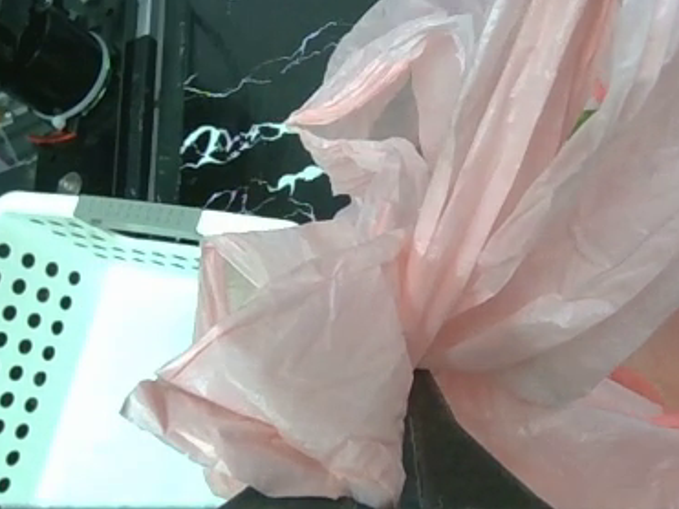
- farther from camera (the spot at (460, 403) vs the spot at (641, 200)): spot at (460, 403)
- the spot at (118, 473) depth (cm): 43.3
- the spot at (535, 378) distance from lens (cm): 12.6
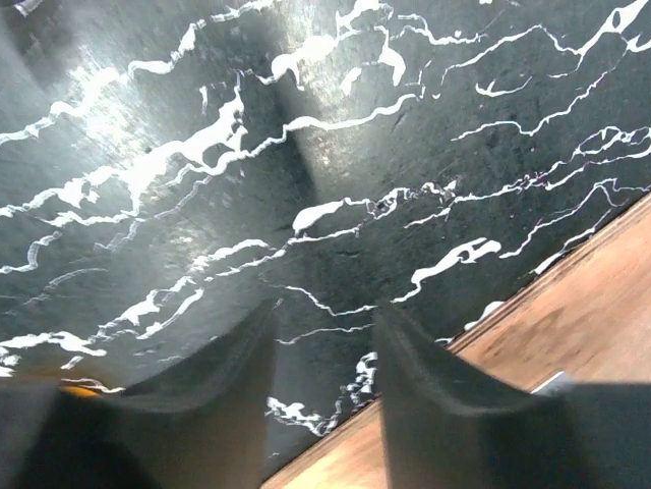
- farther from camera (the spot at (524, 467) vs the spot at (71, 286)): spot at (71, 286)
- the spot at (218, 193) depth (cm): 20.5
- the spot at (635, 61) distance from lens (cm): 21.0
